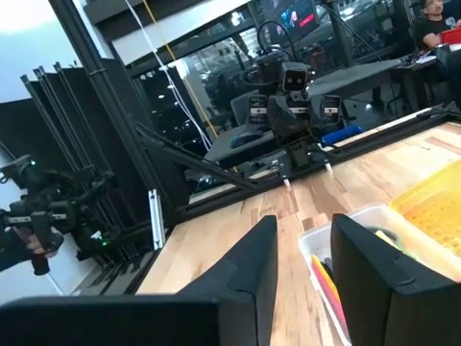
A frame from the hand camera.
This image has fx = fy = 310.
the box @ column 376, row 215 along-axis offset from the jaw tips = 11.4 inches
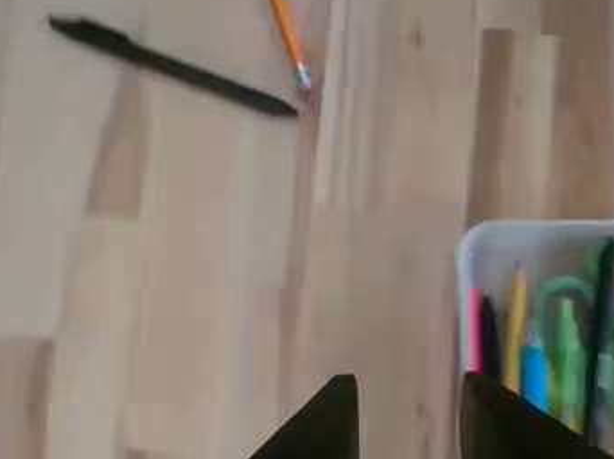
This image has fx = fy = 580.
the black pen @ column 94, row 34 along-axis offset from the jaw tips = 10.1 inches
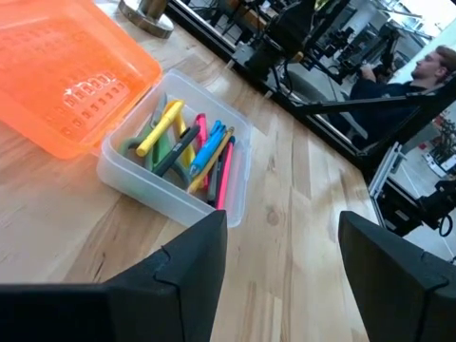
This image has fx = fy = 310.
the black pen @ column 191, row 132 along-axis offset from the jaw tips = 9.8 inches
